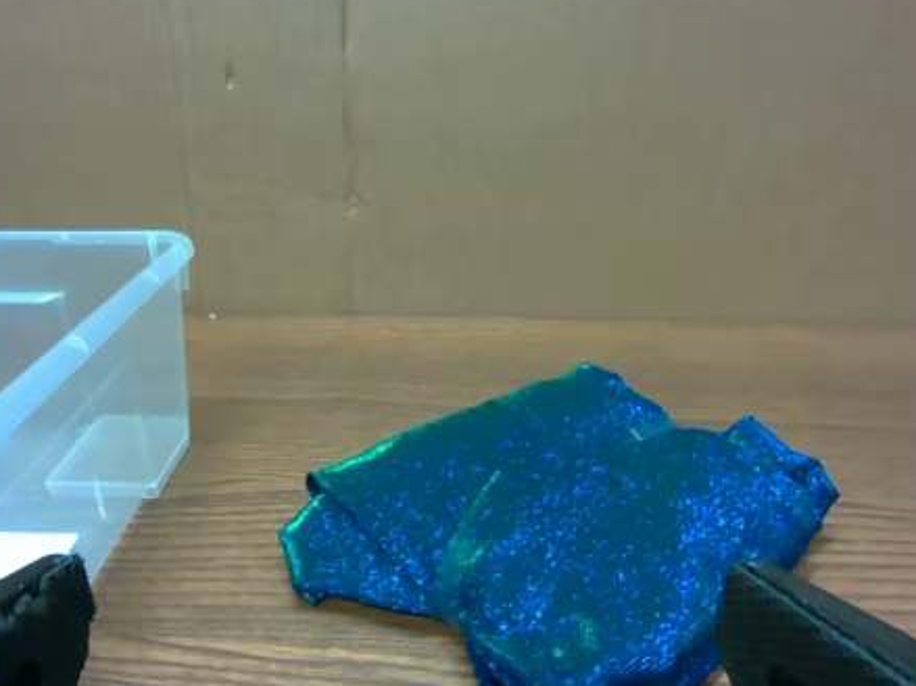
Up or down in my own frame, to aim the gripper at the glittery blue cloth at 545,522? Shift down.
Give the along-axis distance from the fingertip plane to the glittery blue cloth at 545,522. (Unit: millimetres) 200 millimetres.
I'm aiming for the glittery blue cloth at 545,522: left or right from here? For the glittery blue cloth at 545,522, it's right.
